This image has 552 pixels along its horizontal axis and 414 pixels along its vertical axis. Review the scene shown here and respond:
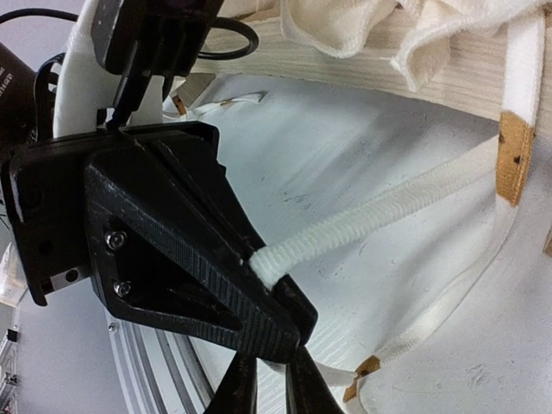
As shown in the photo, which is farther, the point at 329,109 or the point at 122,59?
the point at 329,109

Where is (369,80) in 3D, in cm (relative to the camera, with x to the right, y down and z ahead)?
(4.8, -6.1, 12.8)

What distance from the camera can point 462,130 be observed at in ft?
0.582

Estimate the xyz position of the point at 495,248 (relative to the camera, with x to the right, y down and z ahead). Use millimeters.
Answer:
(128, 23, 134)

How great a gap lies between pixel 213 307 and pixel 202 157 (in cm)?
5.1

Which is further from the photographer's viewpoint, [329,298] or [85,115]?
[329,298]

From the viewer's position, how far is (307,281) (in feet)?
0.637

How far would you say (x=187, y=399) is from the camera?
0.183 m

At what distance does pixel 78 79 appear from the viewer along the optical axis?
8.4 centimetres

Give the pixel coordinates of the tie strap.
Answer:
(379,216)

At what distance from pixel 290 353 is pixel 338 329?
108 mm

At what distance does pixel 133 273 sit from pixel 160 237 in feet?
0.101

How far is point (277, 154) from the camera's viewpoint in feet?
0.897

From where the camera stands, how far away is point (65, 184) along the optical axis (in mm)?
78

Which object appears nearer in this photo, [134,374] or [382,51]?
[382,51]

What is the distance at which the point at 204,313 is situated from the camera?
0.085 metres

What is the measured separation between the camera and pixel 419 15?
7.2 cm

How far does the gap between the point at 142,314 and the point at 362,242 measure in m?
0.141
